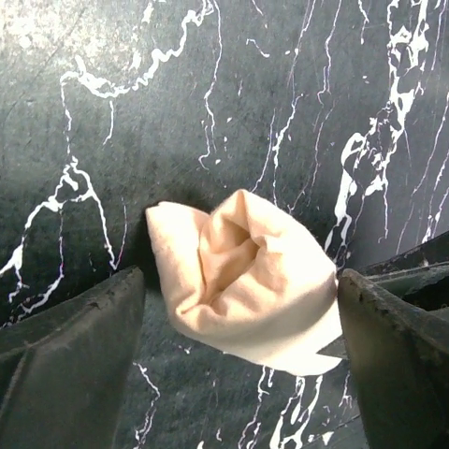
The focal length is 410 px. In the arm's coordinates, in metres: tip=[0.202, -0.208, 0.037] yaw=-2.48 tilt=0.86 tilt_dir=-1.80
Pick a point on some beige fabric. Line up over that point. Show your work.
Beige fabric: at (245, 267)
Going straight down, the gripper lands at: (238, 276)
Gap right in the image ≈ 0.001 m
Gap up in the image ≈ 0.004 m
Image right, in the arm's axes = (cos(yaw), sin(yaw)) = (cos(-2.48), sin(-2.48)) = (-0.789, -0.614)
Image up, in the arm's axes = (-sin(yaw), cos(yaw)) = (0.614, -0.789)
Move = gap right × image right + gap up × image up = 0.001 × (-0.789, -0.614) + 0.004 × (0.614, -0.789) = (0.002, -0.004) m
Target = tip + move = (0.202, -0.208) + (0.002, -0.004) = (0.204, -0.212) m
Length of the move = √(0.002² + (-0.004)²) = 0.004 m
Lined up already (within 0.02 m)? 0.004 < 0.02, so yes
